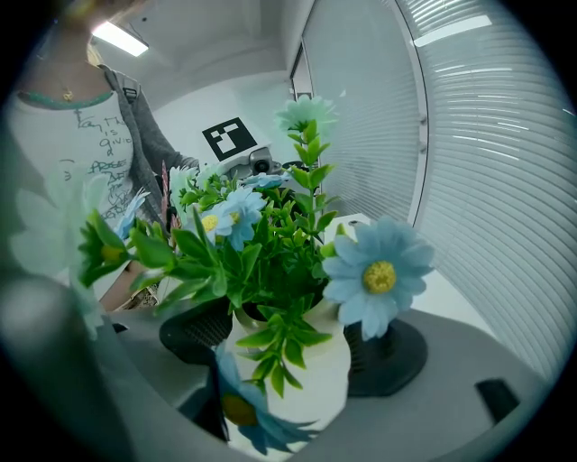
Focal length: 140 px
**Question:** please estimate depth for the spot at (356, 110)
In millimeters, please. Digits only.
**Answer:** 571

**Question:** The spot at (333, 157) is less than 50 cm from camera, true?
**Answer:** No

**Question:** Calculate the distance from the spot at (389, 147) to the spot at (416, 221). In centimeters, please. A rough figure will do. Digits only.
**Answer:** 34

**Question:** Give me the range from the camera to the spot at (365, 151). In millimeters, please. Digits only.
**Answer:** 631

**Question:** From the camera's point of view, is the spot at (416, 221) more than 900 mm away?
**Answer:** No

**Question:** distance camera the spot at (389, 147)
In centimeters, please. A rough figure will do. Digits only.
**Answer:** 47

